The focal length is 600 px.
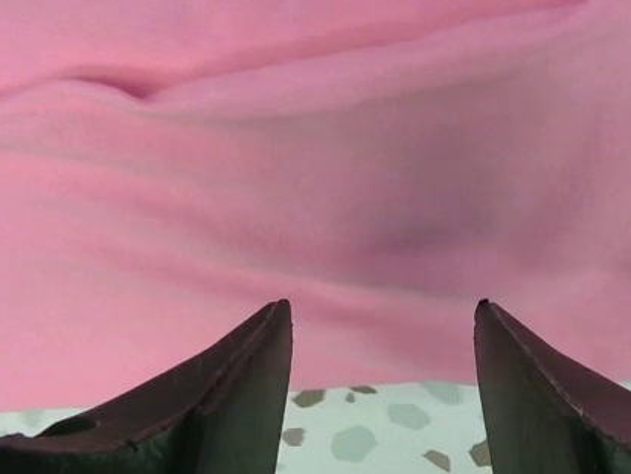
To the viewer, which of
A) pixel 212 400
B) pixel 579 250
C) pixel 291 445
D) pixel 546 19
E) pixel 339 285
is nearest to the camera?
pixel 212 400

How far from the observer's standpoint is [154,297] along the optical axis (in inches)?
7.77

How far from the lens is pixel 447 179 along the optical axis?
0.516 feet

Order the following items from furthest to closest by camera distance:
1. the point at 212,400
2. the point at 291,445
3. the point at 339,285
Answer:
the point at 291,445 > the point at 339,285 > the point at 212,400

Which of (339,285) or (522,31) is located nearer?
(522,31)

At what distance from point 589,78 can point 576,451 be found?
3.94 inches

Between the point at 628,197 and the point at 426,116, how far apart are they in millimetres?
58

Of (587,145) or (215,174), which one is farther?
(215,174)

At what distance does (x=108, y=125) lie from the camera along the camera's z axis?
0.550 feet

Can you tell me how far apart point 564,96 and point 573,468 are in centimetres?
10.0

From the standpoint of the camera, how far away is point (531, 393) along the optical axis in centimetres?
8.8

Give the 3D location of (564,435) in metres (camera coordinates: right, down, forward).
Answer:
(0.031, 0.025, 0.071)

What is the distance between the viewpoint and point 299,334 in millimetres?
195

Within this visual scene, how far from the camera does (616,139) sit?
5.61 inches

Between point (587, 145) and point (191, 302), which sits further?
point (191, 302)

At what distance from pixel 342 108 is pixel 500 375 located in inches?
3.05

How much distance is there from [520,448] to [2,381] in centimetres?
20.2

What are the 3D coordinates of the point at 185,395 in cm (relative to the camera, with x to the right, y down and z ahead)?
(-1.9, 2.3, 8.9)

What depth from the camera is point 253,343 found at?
113 mm

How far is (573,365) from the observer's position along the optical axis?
3.80 inches

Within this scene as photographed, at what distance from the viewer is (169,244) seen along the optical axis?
0.608 feet

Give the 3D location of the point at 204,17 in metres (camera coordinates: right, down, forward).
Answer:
(-0.026, -0.053, 0.148)

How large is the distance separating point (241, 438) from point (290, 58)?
91 mm
